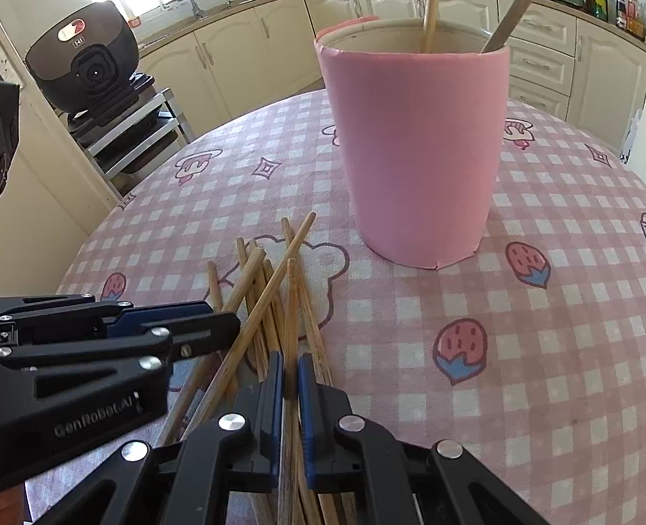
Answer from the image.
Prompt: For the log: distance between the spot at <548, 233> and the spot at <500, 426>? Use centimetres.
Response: 11.7

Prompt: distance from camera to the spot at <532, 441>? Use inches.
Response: 3.8

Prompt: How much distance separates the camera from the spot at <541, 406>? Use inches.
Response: 4.1

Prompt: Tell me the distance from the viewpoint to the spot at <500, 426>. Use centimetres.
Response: 10.5

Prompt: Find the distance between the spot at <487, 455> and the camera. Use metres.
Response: 0.098

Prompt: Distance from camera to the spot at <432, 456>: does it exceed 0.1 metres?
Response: nope

